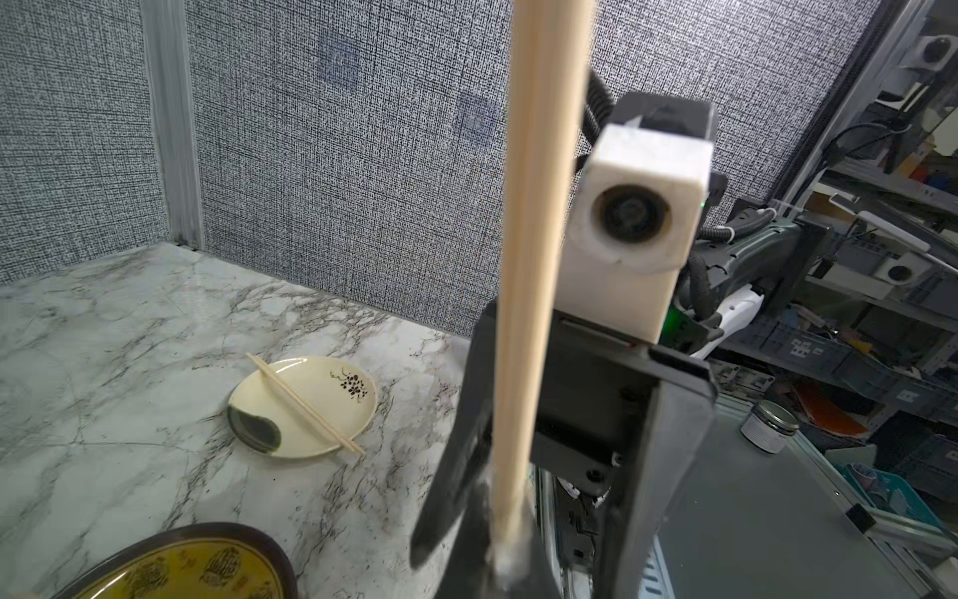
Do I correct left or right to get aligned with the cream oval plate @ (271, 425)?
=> left
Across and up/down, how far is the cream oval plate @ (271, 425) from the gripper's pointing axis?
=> left by 0.229 m, down by 0.175 m
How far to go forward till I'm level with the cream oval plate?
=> 0.197 m
